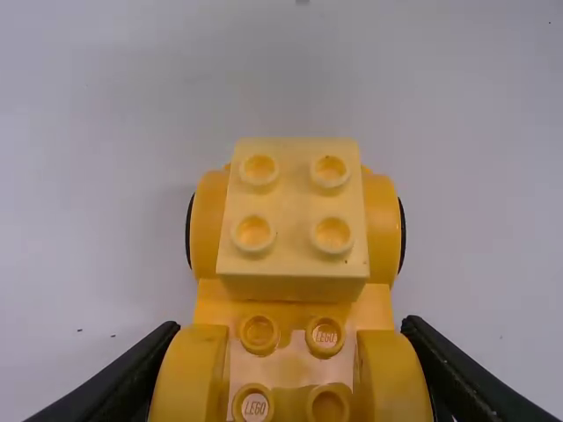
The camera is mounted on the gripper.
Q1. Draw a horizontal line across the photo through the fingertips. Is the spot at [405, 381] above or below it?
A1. below

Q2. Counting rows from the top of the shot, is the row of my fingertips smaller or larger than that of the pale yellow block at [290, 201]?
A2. larger

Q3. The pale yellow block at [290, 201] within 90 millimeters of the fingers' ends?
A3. yes

